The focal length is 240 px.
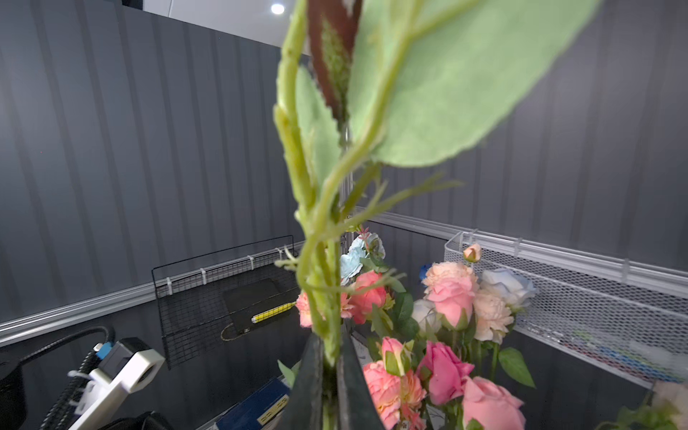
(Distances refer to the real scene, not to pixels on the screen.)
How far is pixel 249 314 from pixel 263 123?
0.475 m

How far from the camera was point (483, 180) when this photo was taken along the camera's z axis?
0.540 metres

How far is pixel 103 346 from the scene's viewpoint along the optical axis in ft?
0.880

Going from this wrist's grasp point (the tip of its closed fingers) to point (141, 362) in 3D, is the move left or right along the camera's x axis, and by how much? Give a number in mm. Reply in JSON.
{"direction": "left", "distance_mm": 201}

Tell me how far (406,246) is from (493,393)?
51.3 cm

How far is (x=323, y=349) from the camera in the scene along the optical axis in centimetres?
7.9

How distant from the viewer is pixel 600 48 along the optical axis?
14.98 inches

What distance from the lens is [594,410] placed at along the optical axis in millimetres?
454

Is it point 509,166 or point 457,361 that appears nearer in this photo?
point 457,361

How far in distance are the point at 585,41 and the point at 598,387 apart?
1.870 ft

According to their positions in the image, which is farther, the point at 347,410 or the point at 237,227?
the point at 237,227

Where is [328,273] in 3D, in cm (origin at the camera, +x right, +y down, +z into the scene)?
(-0.1, 1.9, 7.8)

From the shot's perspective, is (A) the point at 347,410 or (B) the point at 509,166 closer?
(A) the point at 347,410

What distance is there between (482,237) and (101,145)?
82.0cm

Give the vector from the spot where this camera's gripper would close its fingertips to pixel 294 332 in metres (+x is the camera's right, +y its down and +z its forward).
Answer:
(-0.128, 0.355, 0.755)

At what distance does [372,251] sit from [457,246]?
0.748 ft

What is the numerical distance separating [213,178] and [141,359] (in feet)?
1.435

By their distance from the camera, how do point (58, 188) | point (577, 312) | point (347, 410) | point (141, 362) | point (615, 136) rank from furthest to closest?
point (58, 188) → point (577, 312) → point (615, 136) → point (141, 362) → point (347, 410)

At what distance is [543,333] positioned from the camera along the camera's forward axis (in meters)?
0.394

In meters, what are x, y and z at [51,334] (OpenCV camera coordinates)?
(-0.547, 0.230, 0.469)

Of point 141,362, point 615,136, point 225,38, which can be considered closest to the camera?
point 141,362

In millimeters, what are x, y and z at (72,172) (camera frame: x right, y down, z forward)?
(-496, -67, 462)

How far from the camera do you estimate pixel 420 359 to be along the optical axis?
0.272 metres

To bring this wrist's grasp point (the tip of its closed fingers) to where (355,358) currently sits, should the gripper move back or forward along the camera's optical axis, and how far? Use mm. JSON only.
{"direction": "back", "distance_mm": 17}

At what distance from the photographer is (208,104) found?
588 millimetres

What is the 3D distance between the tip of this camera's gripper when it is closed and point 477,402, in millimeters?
219

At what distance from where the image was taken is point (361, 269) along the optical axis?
1.394ft
